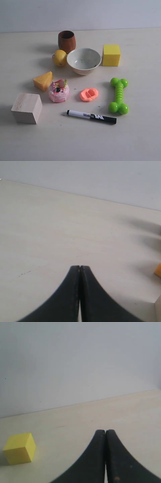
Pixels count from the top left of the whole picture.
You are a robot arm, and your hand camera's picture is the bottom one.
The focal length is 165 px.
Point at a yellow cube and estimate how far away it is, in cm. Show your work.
Position in the image: (19, 448)
Endpoints: (17, 434), (21, 463)
Size in pixels = √((21 - 17)² + (463 - 434)²) = 29 px
True size ≈ 8.1 cm
Depth = focal length · true size / size in pixels = 165 · 8.1 / 29 = 46.1 cm
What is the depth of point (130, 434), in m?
0.532
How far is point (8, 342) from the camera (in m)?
0.559
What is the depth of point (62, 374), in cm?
65.2
